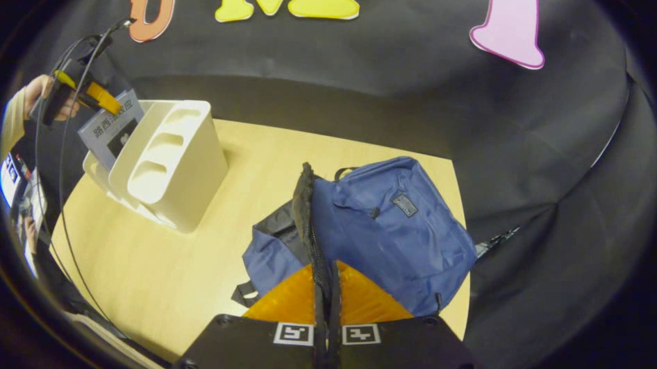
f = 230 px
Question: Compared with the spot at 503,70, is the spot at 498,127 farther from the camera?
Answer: Yes.

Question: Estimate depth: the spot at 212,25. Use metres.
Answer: 0.323

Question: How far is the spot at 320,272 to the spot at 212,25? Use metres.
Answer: 0.578

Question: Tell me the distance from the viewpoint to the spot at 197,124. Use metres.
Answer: 0.330

